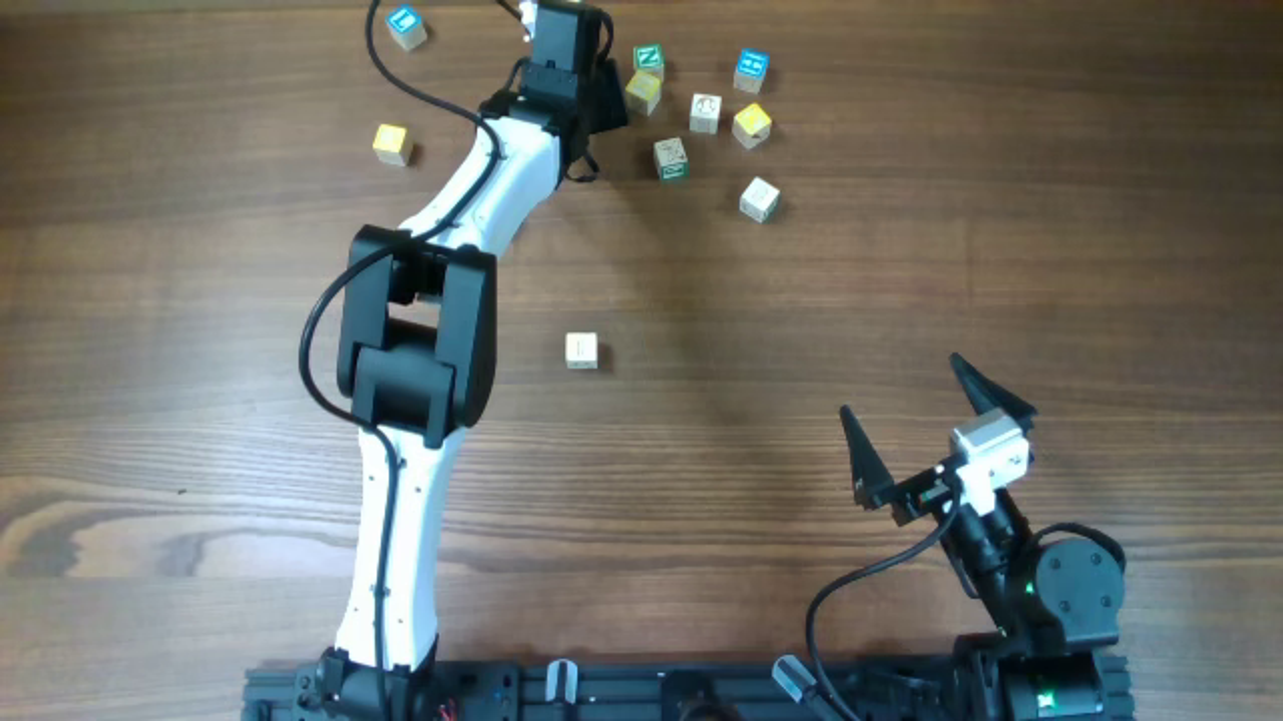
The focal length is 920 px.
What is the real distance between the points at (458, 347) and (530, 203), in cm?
17.3
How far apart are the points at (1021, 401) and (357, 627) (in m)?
0.52
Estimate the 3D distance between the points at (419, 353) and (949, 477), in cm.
38.9
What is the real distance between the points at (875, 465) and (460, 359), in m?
0.32
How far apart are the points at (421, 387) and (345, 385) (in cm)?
5.5
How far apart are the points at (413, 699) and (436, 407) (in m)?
0.25
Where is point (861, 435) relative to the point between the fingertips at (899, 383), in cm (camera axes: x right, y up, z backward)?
-3.7, -3.9, 2.7
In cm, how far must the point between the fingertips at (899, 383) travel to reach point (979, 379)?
6.0
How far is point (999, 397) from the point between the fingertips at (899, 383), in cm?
7.6
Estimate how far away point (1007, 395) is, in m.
0.69
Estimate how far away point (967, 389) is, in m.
0.73
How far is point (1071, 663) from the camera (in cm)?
64.0
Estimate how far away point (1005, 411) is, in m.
0.69
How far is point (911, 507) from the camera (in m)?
0.67
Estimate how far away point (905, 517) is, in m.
0.69
